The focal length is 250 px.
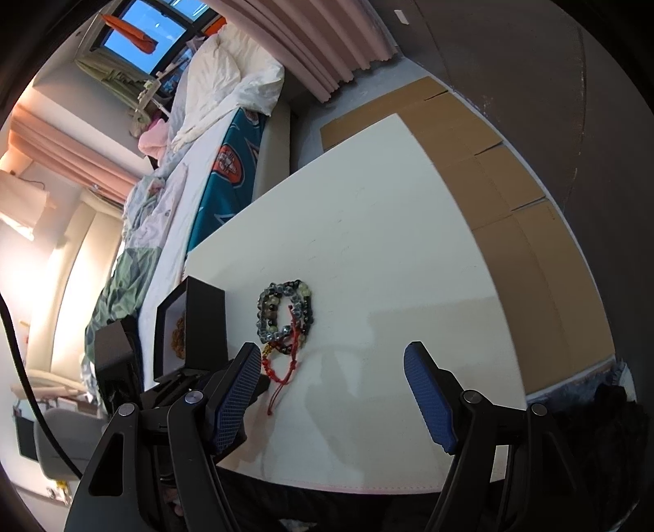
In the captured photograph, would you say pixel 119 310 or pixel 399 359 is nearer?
pixel 399 359

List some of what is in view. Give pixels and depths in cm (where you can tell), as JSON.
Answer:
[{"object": "bracelets", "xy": [286, 315]}, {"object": "bed", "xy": [213, 135], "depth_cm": 80.7}, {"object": "box", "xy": [192, 327], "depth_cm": 24.9}]

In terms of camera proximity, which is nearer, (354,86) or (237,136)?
(237,136)

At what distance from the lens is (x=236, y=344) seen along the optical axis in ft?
0.882

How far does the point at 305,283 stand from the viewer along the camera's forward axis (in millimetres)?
239

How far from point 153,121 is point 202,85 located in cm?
81.9

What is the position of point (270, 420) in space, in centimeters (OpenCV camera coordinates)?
(-5.5, 12.8, 20.4)

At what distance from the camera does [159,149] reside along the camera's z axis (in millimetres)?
1363

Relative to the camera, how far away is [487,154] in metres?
0.620

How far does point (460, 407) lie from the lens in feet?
0.221

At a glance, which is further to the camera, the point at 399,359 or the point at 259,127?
the point at 259,127

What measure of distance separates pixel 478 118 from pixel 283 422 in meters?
1.057

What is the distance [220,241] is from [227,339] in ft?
0.573

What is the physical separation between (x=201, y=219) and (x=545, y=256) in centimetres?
83.6

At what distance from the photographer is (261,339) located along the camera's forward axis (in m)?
0.236

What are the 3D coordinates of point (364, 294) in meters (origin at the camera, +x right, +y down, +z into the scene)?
(0.027, 0.010, 0.198)

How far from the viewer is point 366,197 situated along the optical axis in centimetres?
23.1

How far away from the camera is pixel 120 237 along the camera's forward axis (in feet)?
5.908
